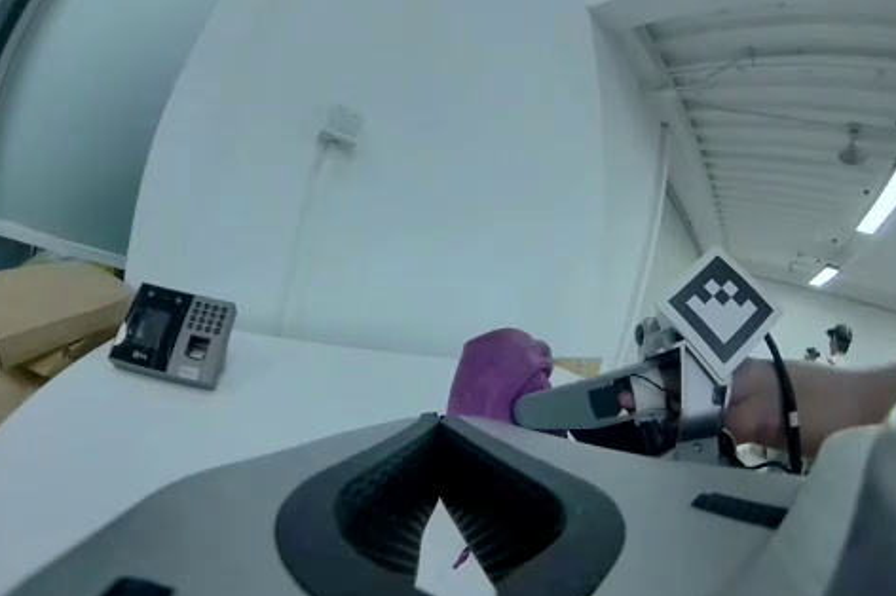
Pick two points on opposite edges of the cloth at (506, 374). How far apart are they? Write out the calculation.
Physical size: about 7.4 cm
Edge pixels: (457, 368), (549, 381)
Size in the image = sqrt((549 - 457)^2 + (381 - 368)^2) = 93 px
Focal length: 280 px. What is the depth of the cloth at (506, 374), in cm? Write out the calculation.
Depth = focal length * physical size / size in the image = 280 * 7.4 / 93 = 22.3 cm
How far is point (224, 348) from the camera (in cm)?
36.0
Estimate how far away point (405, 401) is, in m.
0.481
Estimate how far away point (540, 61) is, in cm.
89.0
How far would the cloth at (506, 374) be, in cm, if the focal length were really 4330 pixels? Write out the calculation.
Depth = focal length * physical size / size in the image = 4330 * 7.4 / 93 = 344.5 cm
